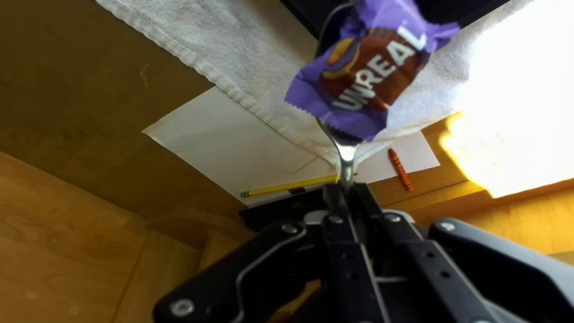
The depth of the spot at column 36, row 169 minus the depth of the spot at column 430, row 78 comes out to 20.8 cm.
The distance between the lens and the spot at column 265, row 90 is 32.4 cm.
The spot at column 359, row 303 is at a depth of 7.6 cm.
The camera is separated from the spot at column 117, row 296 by 50.4 cm.
